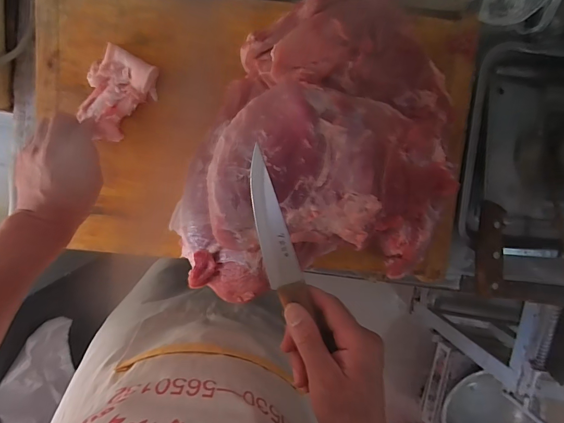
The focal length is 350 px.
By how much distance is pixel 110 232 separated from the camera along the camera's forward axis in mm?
474

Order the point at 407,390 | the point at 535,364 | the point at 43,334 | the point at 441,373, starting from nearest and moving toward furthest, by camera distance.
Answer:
1. the point at 43,334
2. the point at 535,364
3. the point at 441,373
4. the point at 407,390

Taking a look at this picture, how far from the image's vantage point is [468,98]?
0.482 m

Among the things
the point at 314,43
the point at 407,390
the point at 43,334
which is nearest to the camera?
the point at 314,43

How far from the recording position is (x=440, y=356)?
4.688 ft

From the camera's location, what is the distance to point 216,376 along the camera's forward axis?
0.386 meters

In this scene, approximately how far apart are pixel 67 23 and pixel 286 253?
1.369 ft

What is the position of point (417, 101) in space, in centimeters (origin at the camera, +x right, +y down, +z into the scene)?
(16.5, -13.5, 43.2)

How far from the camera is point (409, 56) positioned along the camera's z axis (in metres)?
0.423

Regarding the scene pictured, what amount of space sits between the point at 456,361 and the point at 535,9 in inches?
51.07

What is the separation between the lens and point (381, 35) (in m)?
0.422

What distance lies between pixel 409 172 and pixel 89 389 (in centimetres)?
46.5

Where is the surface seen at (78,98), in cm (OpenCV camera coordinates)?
(-27.7, -15.4, 45.4)

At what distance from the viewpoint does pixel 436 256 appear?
50.6 cm

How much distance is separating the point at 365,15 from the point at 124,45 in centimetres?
31.2

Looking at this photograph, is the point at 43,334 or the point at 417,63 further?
the point at 43,334

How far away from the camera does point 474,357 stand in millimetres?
1156

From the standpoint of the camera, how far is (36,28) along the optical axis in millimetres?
432

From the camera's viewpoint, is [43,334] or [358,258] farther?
[43,334]

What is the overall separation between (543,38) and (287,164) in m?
0.403

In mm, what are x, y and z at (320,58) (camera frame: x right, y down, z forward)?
(45, -179, 407)

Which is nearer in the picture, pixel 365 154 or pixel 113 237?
pixel 365 154

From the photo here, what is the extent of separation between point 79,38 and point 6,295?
33.2 centimetres
